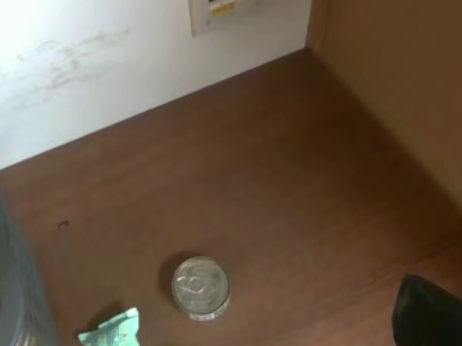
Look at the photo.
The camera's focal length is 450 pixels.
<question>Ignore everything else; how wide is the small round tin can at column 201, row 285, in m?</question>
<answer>0.078 m wide.</answer>
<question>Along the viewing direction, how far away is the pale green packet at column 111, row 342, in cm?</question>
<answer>That's 53.0 cm.</answer>
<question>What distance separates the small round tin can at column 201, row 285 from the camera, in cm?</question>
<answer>Roughly 57.7 cm.</answer>
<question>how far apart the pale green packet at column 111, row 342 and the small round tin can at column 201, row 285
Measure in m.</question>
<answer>Roughly 0.130 m.</answer>
